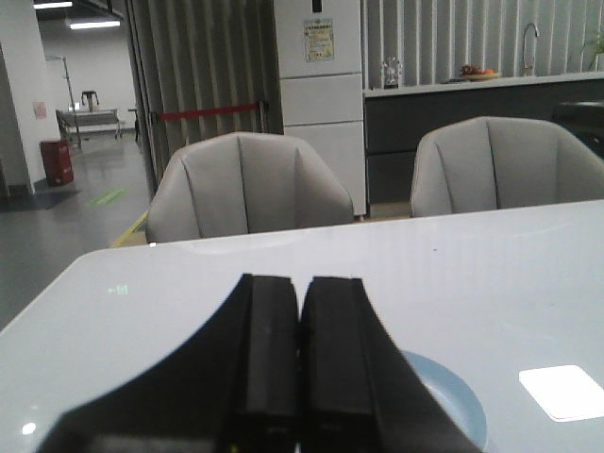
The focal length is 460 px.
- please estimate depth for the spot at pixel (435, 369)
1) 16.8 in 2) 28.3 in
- 1)
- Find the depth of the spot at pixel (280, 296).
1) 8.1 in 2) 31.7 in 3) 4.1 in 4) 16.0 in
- 3)
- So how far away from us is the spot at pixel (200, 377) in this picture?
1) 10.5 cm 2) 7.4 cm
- 2)
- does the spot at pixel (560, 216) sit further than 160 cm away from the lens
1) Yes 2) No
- 2)
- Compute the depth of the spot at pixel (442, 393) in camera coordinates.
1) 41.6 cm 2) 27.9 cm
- 1)
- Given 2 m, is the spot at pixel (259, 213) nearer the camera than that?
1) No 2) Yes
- 2)
